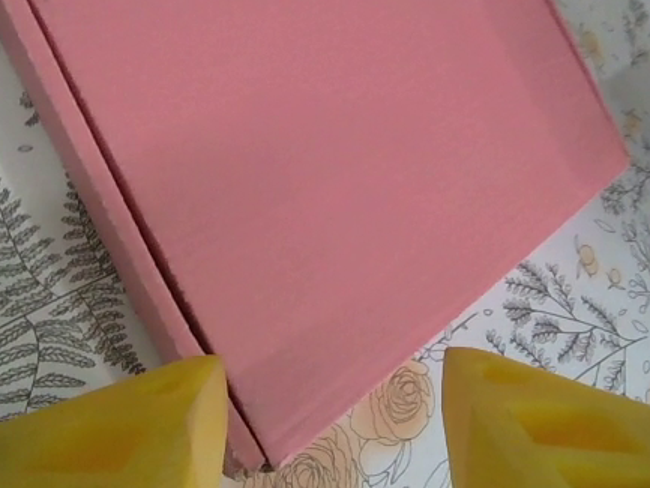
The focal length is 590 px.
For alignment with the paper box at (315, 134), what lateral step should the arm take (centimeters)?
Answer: Left: 0.3 centimetres
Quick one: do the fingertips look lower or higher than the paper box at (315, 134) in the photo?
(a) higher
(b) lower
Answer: b
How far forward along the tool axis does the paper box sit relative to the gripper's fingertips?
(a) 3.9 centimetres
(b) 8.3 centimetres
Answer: b
